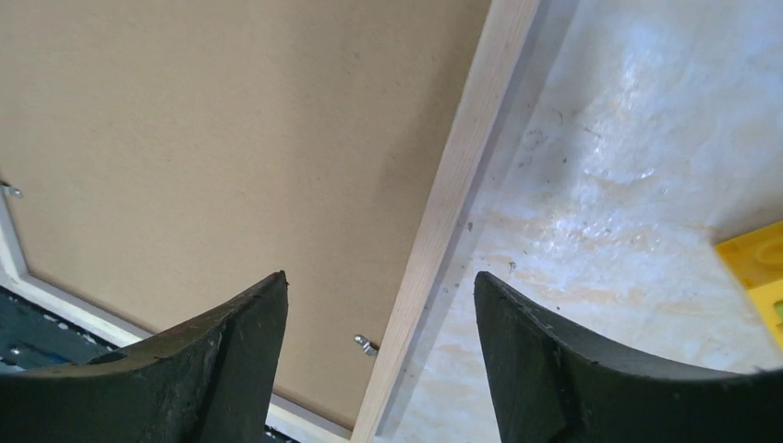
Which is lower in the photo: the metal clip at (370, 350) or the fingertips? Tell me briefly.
The metal clip at (370, 350) is lower in the photo.
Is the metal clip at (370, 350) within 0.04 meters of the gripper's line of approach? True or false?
False
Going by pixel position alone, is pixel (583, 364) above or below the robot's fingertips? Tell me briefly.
In the 2D image, pixel (583, 364) is below the robot's fingertips.
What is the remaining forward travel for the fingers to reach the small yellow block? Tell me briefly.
I'd say 0.008 meters.
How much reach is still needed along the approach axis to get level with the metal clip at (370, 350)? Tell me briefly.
Approximately 0.019 meters.
